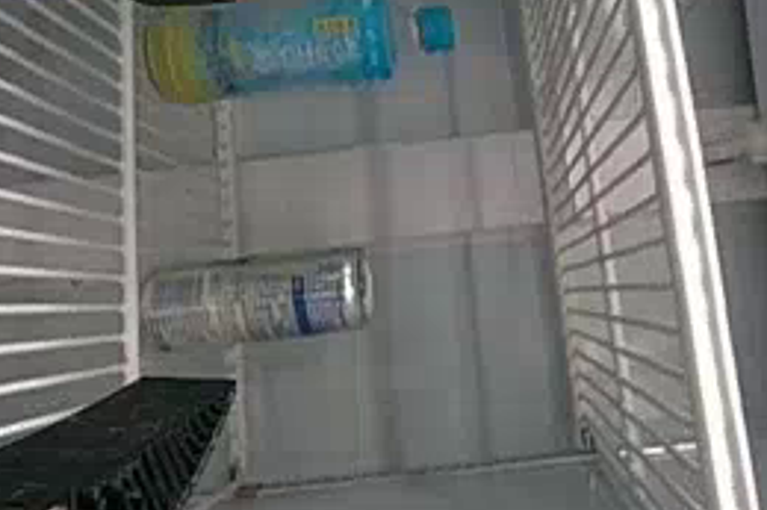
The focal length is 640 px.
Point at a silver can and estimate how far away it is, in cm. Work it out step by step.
Pixel: (293, 296)
Edge pixels: (141, 308), (371, 290)
Apparent span = sqrt((371 - 141)**2 + (308 - 290)**2) = 231 px
True span ~ 13.5 cm
Distance from the camera = focal length * true span / apparent span = 640 * 13.5 / 231 = 37.4 cm
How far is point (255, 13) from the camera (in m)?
0.429
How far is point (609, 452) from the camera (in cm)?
45.5
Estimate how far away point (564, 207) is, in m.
0.519
